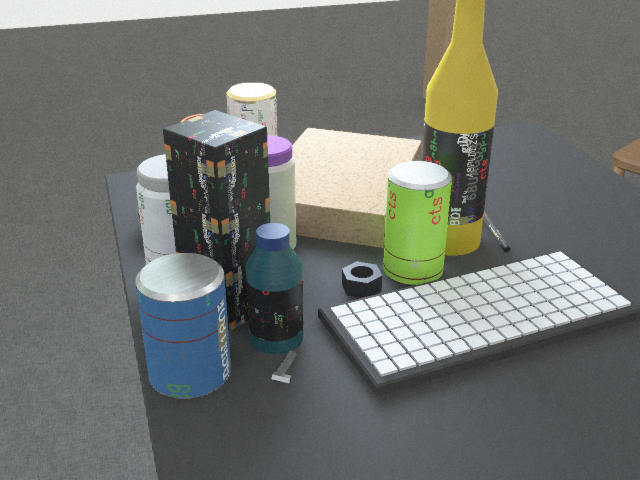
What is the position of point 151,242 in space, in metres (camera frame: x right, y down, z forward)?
(-0.171, 0.003, 0.779)

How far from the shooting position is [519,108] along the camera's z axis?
358.9cm

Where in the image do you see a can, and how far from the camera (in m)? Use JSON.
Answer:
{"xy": [184, 324], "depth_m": 0.630}

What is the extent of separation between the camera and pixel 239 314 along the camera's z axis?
761 mm

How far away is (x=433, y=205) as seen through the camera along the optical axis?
780mm

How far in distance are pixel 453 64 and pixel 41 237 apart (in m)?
2.03

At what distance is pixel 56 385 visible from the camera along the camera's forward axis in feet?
6.17

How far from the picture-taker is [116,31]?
188.76 inches

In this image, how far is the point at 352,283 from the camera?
80.6 cm

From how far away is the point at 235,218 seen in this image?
0.71 metres

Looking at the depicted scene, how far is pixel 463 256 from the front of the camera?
0.89 m

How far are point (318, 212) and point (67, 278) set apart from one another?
62.88 inches

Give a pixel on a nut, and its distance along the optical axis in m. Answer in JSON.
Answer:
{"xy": [361, 279], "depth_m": 0.805}

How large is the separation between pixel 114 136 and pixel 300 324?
9.006 ft

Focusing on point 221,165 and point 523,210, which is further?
point 523,210

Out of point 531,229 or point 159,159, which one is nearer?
point 159,159

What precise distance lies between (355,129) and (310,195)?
97.45 inches

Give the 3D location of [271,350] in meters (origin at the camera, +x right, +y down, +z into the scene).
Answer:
(-0.046, 0.105, 0.727)

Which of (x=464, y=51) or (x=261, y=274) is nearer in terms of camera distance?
(x=261, y=274)
